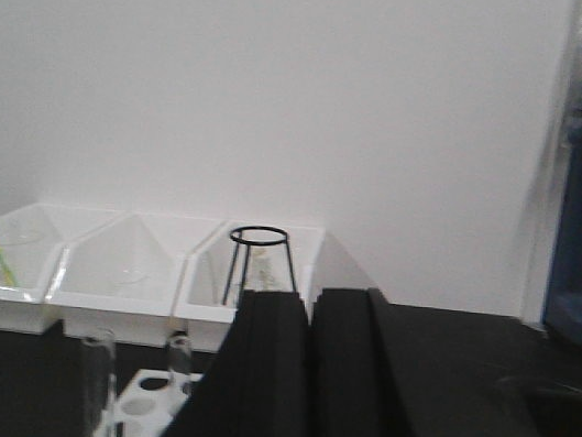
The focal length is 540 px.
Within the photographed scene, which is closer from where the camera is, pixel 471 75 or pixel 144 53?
pixel 471 75

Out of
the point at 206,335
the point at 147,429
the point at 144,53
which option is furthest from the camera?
the point at 144,53

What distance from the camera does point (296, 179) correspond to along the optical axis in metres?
0.837

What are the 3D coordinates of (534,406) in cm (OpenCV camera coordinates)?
(26.7, 20.6, 61.1)

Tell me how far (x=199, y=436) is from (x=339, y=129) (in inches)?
29.91

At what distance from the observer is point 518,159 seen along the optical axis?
0.782 meters

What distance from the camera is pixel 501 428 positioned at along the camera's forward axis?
7.1 centimetres

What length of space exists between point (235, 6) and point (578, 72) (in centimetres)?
48.7

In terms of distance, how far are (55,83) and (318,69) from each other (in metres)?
0.411

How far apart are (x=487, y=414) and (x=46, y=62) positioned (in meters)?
0.914

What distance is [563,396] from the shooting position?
0.632 meters

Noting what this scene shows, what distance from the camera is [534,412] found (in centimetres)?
59.9

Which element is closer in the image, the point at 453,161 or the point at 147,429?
the point at 147,429

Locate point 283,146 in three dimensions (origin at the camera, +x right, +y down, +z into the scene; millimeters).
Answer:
(-12, -109, 828)

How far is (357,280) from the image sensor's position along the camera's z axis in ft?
2.817

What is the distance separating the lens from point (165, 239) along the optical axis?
0.874 metres

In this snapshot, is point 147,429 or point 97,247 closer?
point 147,429

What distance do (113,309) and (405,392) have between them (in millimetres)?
631

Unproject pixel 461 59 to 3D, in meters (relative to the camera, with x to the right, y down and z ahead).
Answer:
(0.243, -0.226, 0.761)

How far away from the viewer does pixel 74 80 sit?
85.0cm

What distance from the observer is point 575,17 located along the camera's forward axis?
723 millimetres

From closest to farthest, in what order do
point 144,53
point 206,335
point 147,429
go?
1. point 147,429
2. point 206,335
3. point 144,53

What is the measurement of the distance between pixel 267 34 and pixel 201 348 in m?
0.449
